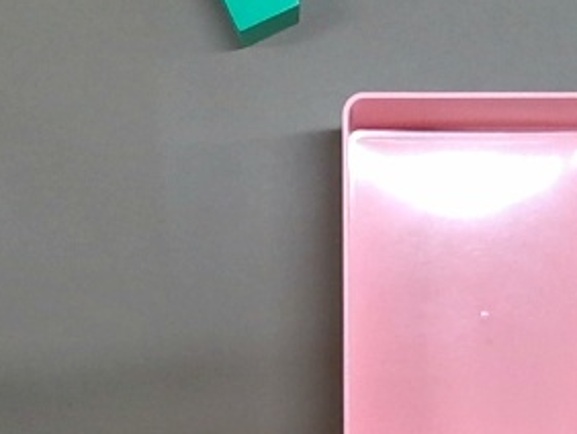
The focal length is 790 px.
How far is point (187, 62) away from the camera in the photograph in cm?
64.1

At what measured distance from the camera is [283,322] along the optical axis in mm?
637

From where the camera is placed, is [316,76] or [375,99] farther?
[316,76]

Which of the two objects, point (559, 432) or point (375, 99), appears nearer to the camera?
point (375, 99)

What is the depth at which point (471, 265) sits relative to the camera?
634mm

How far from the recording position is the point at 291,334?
2.089ft

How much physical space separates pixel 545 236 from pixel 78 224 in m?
0.373

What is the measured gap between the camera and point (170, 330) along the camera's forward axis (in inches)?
25.10

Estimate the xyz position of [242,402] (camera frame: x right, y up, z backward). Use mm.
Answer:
(-38, -152, -636)

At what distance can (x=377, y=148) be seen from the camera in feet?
2.088

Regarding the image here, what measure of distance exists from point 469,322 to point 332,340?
0.367ft

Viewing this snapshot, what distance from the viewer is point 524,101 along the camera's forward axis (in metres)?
0.549

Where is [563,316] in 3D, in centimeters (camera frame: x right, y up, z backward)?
(22.3, -8.1, -63.3)

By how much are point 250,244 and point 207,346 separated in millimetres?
90

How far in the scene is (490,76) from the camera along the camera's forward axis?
0.639 metres

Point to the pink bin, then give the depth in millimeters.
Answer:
(520,326), 633 millimeters

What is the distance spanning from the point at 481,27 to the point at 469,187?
0.124 meters
